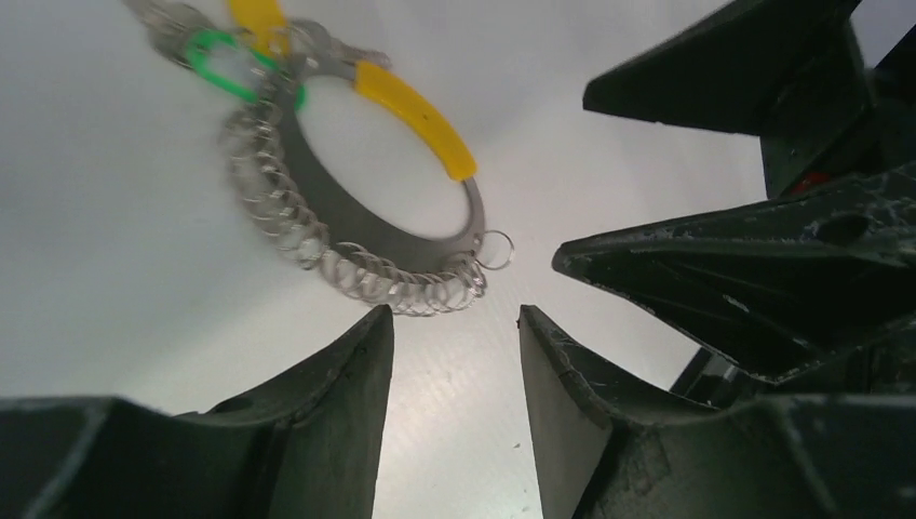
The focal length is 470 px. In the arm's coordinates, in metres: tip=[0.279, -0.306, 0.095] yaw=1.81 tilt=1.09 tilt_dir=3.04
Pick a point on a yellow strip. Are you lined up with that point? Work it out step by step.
Yellow strip: at (379, 85)
Spot straight below the gripper: (359, 316)
Error right in the image ≈ 0.005 m
Error up in the image ≈ 0.112 m
Image right, in the arm's axes = (cos(yaw), sin(yaw)) = (cos(1.81), sin(1.81)) = (-0.237, 0.972)
Image up, in the arm's axes = (-sin(yaw), cos(yaw)) = (-0.972, -0.237)
Move = error right * image right + error up * image up = 0.005 * (-0.237, 0.972) + 0.112 * (-0.972, -0.237) = (-0.110, -0.022) m
Target = tip + move = (0.279, -0.306) + (-0.110, -0.022) = (0.169, -0.328) m
Distance to move = sqrt((-0.110)^2 + (-0.022)^2) = 0.112 m
Lined up (within 0.02 m)? 0.112 >= 0.02, so no
